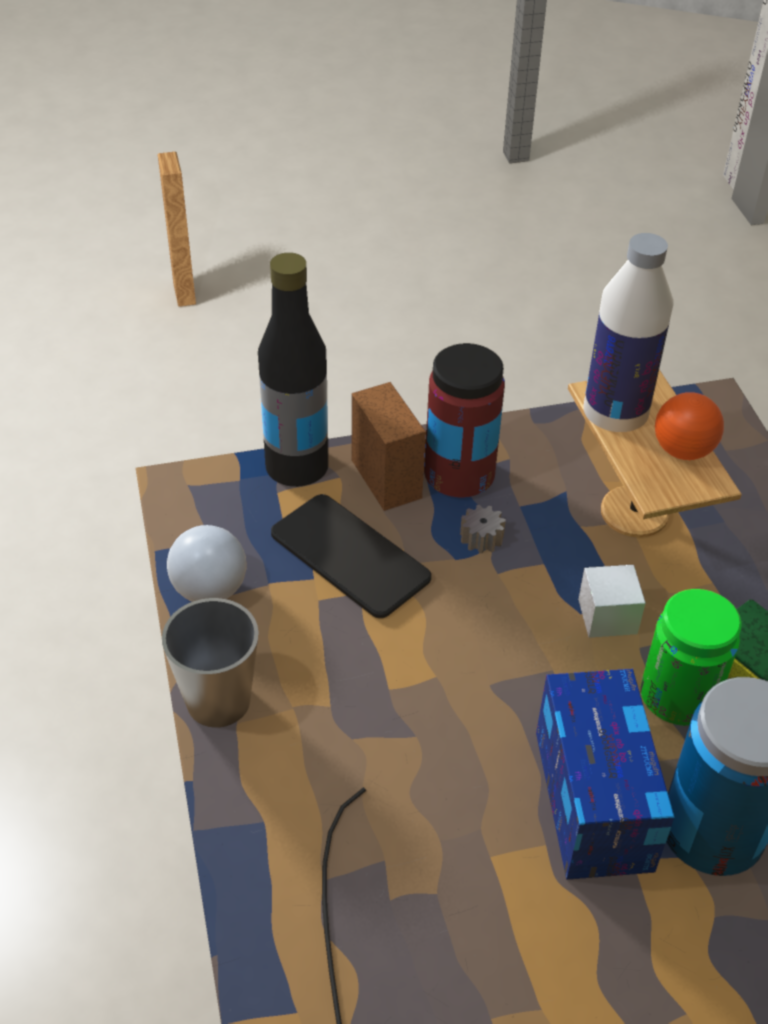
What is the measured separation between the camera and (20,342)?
2.773m

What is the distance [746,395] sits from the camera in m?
2.696

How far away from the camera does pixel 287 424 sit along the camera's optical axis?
46.11 inches

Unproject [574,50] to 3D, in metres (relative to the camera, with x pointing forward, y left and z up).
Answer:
(3.685, -0.532, 1.290)

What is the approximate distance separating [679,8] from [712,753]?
11.355 ft

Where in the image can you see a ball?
(689, 426)

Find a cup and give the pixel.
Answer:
[209,648]

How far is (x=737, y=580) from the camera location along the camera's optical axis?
1158 millimetres

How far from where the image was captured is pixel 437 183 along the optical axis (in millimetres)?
3214

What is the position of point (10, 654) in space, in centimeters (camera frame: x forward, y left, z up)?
(221.3, 62.7, -23.9)

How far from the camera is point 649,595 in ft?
3.755

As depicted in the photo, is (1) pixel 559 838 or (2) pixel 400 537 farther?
(2) pixel 400 537

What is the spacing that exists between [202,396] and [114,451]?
0.224 metres

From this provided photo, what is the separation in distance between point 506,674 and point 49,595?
1.398 m

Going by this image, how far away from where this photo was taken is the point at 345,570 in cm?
114.8

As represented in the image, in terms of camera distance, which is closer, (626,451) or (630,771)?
(630,771)

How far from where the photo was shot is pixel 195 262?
9.765ft

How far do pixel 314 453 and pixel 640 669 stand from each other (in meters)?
0.351

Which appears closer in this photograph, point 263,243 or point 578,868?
point 578,868
